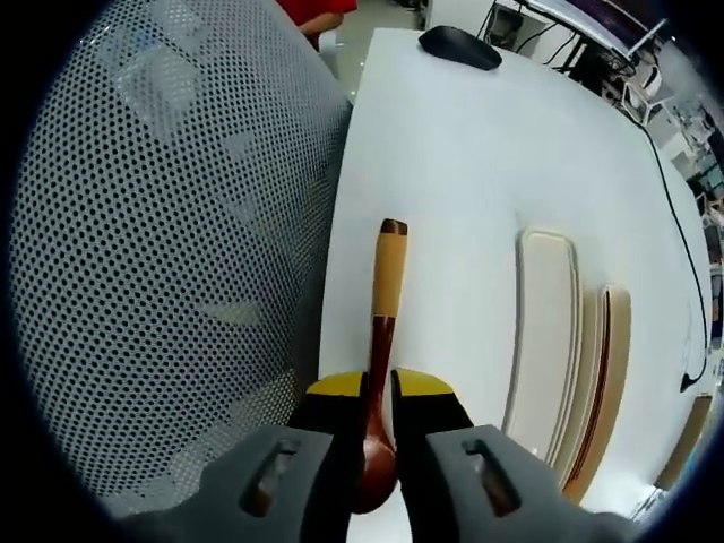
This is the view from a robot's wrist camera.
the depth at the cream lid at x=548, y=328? Roughly 12.6 cm
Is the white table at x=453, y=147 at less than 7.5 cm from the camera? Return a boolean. False
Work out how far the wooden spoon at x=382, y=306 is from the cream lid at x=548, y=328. Roughly 11.4 cm
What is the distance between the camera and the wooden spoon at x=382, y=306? Roughly 12.9 cm
